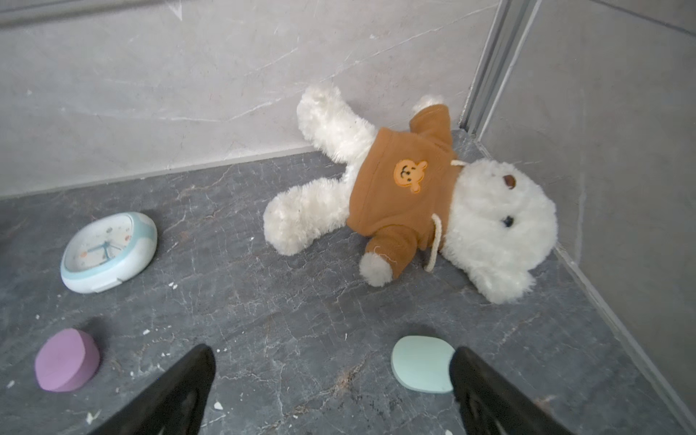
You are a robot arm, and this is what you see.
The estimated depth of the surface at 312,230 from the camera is 28.0 centimetres.
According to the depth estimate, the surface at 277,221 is 26.7 centimetres from the camera.
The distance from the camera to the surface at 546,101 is 33.3 centimetres.
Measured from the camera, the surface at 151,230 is 33.5 centimetres away.
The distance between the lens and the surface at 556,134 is 32.2 centimetres.
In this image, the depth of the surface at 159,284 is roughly 31.2 centimetres.
